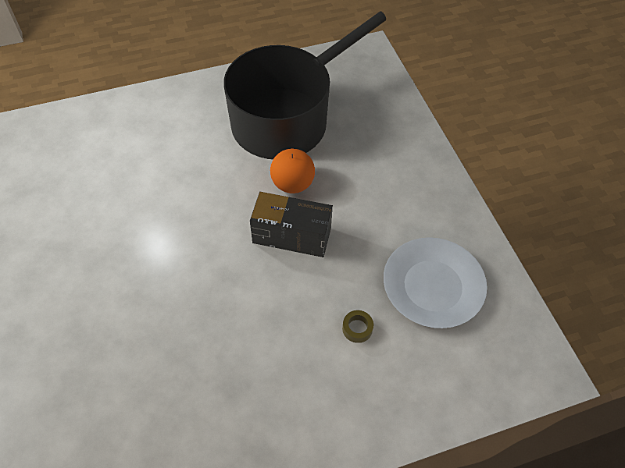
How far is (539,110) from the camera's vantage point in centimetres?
236.5

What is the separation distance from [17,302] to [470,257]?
0.772m

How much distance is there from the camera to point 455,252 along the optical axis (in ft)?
3.635

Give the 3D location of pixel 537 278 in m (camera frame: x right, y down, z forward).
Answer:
(0.699, 0.137, 1.972)

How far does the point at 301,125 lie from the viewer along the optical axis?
3.840 ft

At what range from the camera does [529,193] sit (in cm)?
215.1

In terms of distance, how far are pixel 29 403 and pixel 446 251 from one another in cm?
72.0

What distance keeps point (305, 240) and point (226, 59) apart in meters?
1.604

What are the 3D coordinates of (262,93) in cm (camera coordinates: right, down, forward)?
(-10.4, -29.6, 132.9)

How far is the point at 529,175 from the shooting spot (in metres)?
2.193

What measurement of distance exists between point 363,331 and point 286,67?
57.4 centimetres

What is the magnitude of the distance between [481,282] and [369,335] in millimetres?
218

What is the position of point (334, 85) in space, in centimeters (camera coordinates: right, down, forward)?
(4.7, -31.7, 135.0)

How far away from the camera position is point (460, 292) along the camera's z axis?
3.535 feet

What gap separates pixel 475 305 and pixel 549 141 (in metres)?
1.435

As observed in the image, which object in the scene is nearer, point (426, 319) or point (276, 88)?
point (426, 319)

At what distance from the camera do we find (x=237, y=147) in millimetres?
1252

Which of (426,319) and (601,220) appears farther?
(601,220)

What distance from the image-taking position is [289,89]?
1.336 m

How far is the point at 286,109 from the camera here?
1.304 m

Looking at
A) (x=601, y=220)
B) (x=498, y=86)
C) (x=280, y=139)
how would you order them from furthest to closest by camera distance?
(x=498, y=86) > (x=601, y=220) > (x=280, y=139)

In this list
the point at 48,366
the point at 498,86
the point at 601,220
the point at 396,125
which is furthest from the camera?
the point at 498,86
